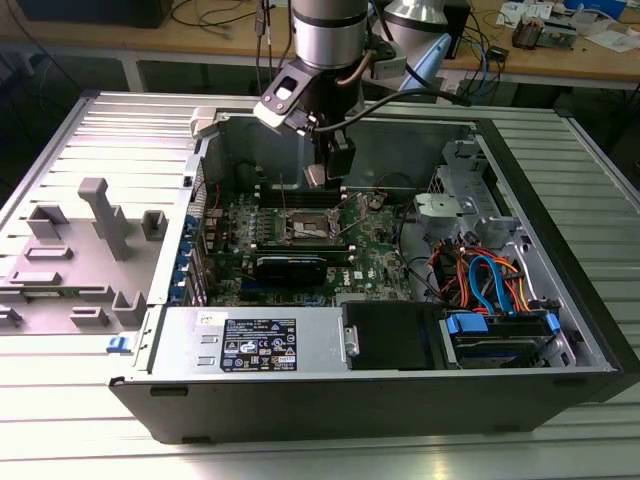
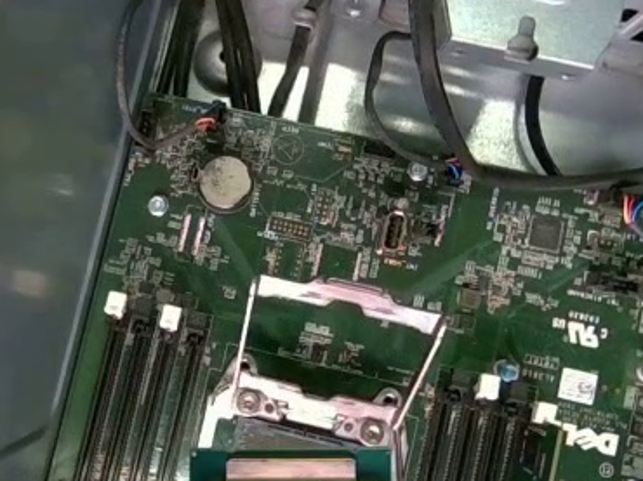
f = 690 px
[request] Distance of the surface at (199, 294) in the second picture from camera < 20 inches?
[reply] yes
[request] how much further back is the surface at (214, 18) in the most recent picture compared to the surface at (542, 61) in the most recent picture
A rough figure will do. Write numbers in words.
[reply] four inches
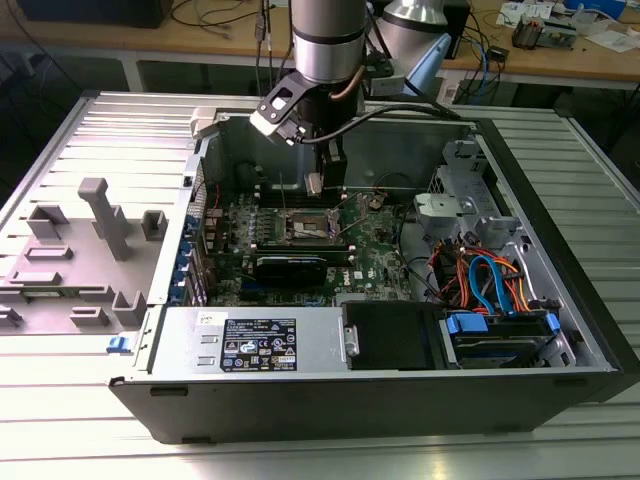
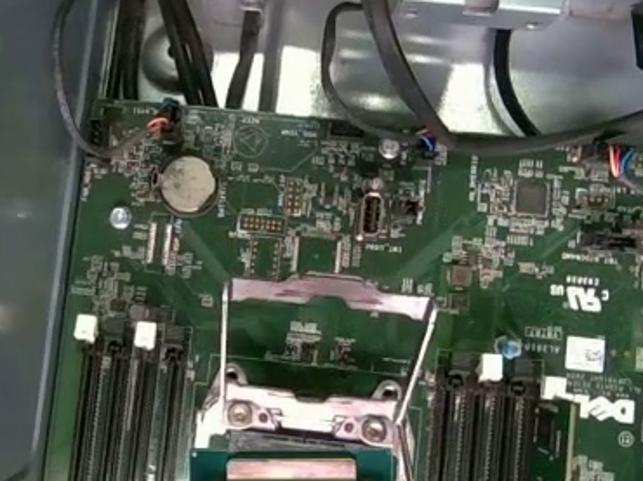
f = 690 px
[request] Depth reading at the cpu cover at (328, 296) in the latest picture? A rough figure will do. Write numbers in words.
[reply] ten inches
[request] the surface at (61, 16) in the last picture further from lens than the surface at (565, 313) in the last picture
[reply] no
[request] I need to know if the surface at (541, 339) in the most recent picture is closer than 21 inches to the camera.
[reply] yes
